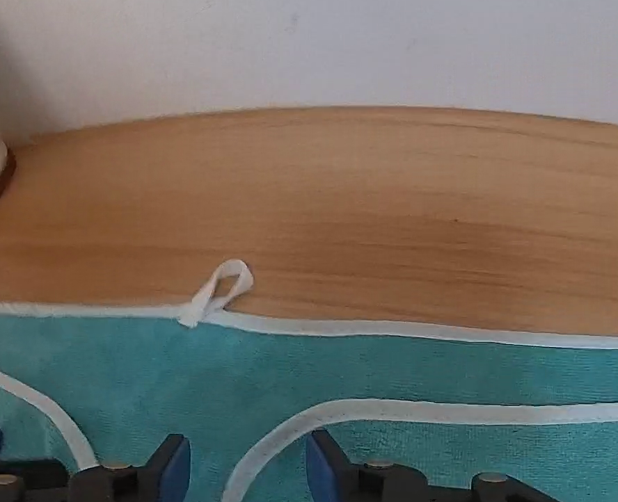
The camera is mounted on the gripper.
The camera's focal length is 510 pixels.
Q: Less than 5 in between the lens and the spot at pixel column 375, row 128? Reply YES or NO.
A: NO.
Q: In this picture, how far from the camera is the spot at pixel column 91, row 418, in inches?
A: Around 8 in.
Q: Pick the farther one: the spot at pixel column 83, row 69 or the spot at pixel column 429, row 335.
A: I'd go with the spot at pixel column 83, row 69.
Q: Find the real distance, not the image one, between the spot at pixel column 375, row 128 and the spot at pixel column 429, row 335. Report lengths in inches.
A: I get 5 in.
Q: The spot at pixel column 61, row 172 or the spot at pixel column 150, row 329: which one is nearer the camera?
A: the spot at pixel column 150, row 329
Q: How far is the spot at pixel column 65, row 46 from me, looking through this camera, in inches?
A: 12 in from the camera.
